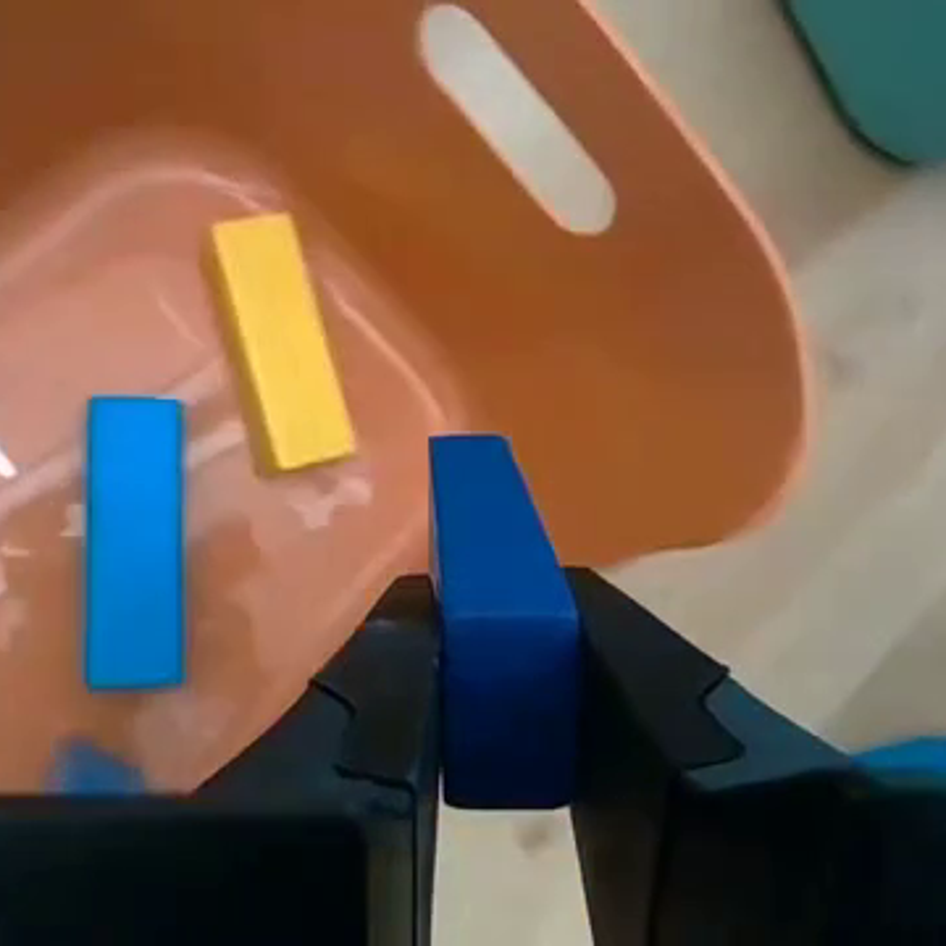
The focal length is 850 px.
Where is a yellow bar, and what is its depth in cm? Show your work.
Location: (277, 345)
Opposite edges: (246, 220), (311, 466)
Apparent size = sqrt((311 - 246)^2 + (466 - 220)^2) = 254 px
True size ≈ 7.2 cm
Distance from the camera = focal length * true size / apparent size = 850 * 7.2 / 254 = 24.1 cm
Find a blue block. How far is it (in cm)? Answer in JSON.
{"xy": [497, 618], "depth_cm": 8.5}
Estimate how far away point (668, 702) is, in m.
0.071
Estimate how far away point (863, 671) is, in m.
0.322
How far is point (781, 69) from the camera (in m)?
0.341
